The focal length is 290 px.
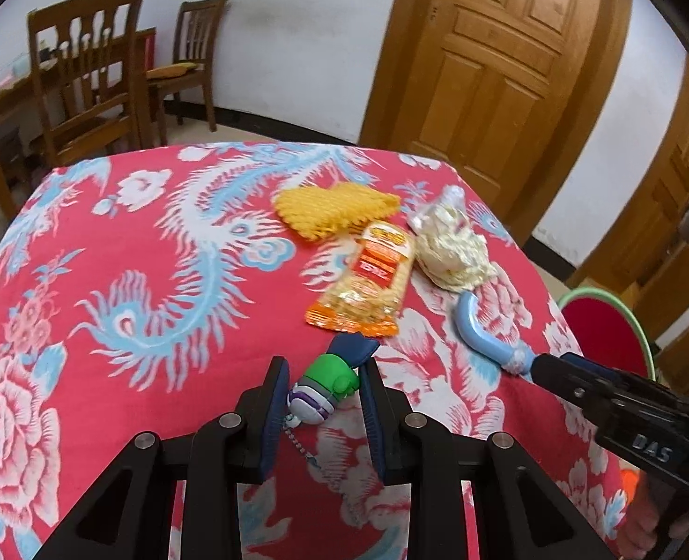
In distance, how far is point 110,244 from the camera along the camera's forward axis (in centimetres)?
16.7

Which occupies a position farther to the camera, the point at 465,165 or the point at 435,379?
the point at 465,165

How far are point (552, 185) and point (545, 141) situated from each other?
0.275 metres

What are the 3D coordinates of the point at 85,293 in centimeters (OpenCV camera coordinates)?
(-17.4, 0.7, 13.7)

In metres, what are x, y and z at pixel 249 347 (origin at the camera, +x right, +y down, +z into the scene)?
(-0.051, 0.036, 0.148)

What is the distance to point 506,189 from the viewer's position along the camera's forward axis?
134.0 cm

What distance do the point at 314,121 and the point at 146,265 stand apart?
1.480 metres

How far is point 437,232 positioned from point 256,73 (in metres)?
1.661

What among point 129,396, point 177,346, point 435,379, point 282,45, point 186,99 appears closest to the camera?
point 129,396

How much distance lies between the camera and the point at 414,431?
0.072 m

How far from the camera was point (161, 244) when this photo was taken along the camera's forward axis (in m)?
0.178

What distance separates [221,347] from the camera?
143mm

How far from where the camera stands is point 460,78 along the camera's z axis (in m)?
1.080

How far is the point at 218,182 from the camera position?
0.239m

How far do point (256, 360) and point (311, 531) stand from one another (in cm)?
9.3

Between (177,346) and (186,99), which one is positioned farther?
(186,99)

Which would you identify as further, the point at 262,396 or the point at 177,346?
the point at 177,346

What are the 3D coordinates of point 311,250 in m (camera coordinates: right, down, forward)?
(-0.023, -0.021, 0.205)

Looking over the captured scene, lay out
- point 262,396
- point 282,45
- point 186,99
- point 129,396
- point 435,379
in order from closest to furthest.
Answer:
point 262,396 → point 129,396 → point 435,379 → point 282,45 → point 186,99

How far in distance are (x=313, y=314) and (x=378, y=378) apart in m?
0.068

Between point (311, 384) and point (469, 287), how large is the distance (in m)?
0.152

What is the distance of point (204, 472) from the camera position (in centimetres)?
5.2

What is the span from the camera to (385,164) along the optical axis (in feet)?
1.089
